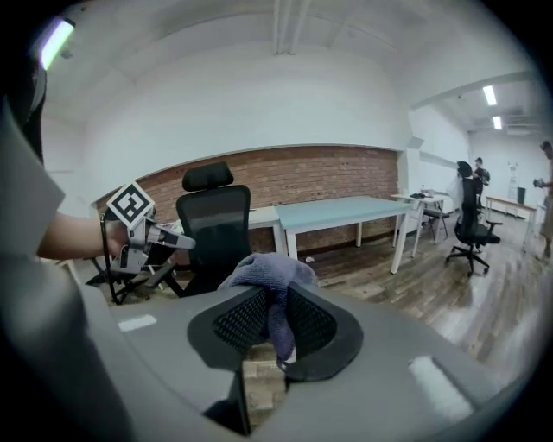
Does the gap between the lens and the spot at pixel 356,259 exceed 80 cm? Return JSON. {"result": true}
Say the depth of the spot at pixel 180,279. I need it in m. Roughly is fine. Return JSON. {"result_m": 1.44}
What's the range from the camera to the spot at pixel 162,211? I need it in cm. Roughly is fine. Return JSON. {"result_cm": 142}
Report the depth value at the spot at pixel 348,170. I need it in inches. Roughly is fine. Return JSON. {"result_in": 60}
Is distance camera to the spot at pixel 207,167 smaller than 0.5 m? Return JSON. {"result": false}
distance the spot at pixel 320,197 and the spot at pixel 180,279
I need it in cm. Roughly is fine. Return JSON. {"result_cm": 216}
